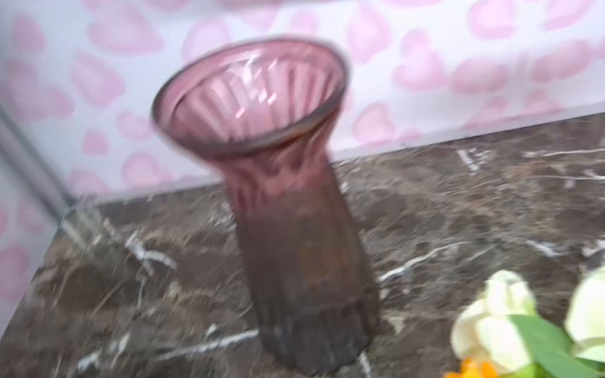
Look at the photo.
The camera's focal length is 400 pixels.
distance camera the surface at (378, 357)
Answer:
31.2 centimeters
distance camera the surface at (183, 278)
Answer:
41.4 centimeters
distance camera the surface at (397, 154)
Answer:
47.5 centimeters
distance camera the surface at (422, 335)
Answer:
31.4 centimeters
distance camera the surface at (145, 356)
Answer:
36.2 centimeters
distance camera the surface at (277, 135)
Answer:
17.2 centimeters
